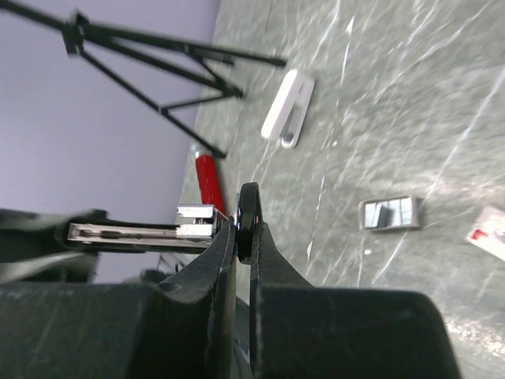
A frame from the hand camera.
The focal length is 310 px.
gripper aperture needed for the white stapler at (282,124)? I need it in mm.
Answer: 49 mm
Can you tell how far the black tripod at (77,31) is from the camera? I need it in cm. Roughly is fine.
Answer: 44 cm
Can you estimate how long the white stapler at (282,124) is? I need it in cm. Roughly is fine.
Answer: 10 cm
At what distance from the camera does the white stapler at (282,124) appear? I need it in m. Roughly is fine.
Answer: 0.44 m
